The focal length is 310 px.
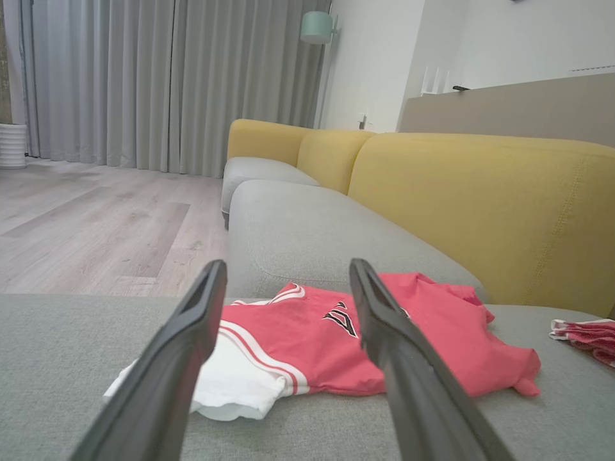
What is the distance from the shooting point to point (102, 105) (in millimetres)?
3045

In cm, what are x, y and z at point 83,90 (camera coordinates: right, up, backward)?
(-222.6, 140.1, -296.6)

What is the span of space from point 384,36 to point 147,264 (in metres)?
2.08

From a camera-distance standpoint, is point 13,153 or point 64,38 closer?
point 13,153

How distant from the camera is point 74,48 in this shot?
285.2 cm

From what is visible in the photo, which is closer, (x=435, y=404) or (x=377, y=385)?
(x=435, y=404)

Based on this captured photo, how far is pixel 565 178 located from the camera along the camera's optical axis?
0.67m

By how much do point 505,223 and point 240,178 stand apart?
4.227 feet

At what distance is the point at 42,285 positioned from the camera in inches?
37.24

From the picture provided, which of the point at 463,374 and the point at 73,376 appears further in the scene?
the point at 463,374

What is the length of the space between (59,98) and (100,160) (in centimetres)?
67.8

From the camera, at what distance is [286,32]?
332.9 cm

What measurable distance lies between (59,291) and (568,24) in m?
2.08

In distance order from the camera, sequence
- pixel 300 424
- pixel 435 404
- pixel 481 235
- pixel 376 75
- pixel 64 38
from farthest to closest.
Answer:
1. pixel 64 38
2. pixel 376 75
3. pixel 481 235
4. pixel 300 424
5. pixel 435 404

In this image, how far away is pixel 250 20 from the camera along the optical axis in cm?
320.3

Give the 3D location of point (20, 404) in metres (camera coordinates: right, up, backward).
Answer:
(-0.204, -0.124, -0.196)

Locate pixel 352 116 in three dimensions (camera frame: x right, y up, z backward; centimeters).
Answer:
(35.4, 91.2, -258.2)

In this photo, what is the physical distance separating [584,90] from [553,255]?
0.59 metres

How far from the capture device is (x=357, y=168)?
5.379 feet

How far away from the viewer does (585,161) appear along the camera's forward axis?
25.86 inches

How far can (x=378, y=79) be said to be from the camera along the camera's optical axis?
216.8 centimetres

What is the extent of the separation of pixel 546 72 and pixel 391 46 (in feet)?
3.25

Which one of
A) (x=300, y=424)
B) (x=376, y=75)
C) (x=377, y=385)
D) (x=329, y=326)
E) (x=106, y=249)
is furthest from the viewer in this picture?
(x=376, y=75)
